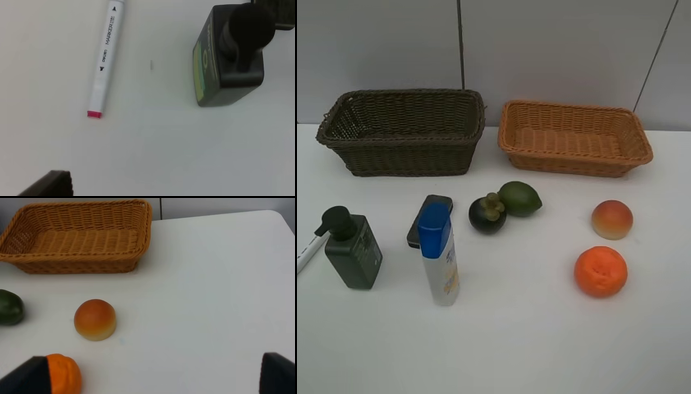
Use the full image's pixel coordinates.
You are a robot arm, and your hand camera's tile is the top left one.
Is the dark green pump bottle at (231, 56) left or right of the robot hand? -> right
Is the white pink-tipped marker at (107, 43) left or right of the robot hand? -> left
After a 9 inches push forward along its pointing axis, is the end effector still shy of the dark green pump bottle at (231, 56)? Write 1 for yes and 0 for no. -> 0
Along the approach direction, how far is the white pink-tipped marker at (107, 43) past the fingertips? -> 24.0 centimeters
